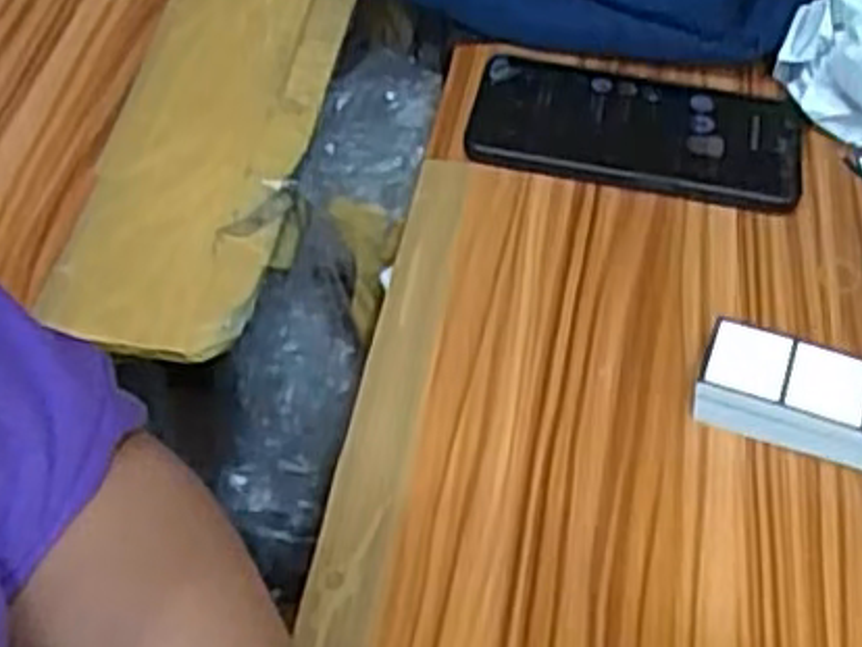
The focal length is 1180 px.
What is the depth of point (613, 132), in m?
0.607
